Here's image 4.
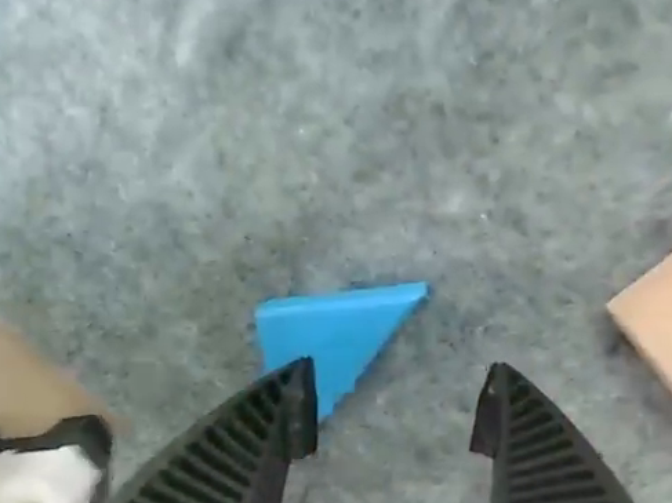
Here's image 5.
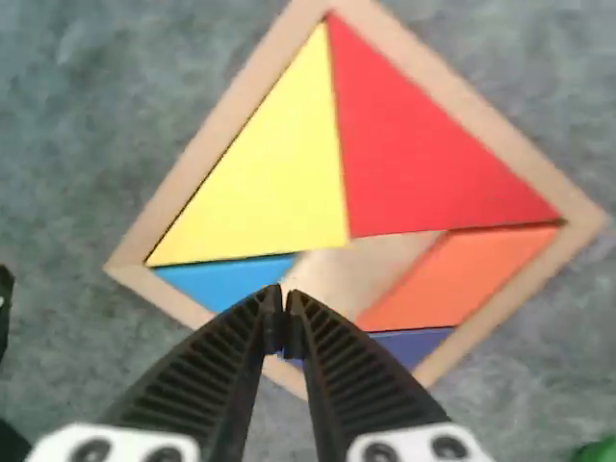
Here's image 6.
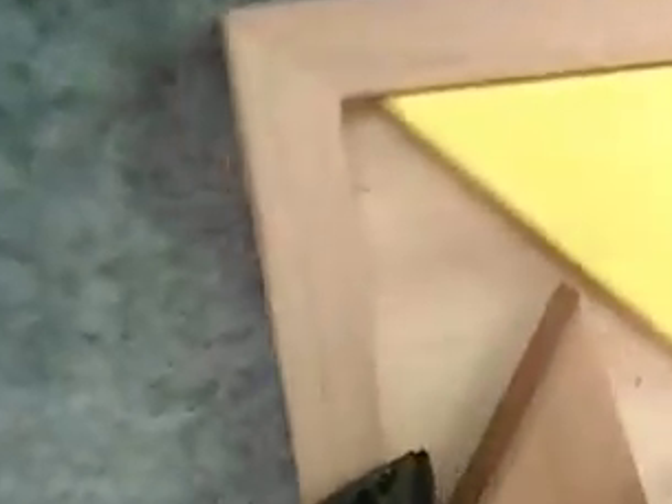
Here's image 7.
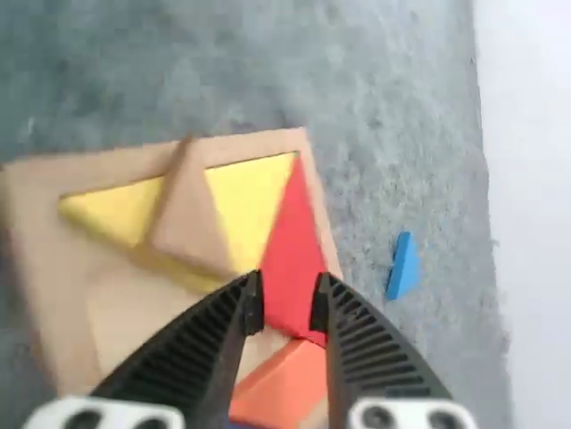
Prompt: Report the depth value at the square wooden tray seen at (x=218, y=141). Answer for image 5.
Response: Approximately 143 mm.

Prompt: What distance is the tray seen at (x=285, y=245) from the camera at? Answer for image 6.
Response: Approximately 114 mm.

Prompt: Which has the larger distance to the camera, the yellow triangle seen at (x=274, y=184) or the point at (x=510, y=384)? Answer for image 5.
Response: It's the point at (x=510, y=384).

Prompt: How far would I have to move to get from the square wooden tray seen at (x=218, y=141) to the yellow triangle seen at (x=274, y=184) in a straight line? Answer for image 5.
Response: The distance is about 23 mm.

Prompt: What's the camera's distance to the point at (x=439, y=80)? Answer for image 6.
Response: 111 mm or so.

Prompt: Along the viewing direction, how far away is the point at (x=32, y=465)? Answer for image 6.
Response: Approximately 123 mm.

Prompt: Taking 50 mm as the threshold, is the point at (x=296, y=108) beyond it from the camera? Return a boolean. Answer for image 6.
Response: True

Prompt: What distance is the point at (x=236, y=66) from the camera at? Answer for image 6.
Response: Approximately 108 mm.

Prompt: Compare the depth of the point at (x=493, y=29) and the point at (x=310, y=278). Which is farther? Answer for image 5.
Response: Probably the point at (x=310, y=278).

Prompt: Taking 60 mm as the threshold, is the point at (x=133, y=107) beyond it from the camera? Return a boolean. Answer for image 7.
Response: True

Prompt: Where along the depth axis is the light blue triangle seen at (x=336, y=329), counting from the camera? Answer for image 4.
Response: It's roughly 137 mm from the lens.

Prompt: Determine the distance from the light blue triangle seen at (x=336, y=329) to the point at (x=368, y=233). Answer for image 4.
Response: About 22 mm.

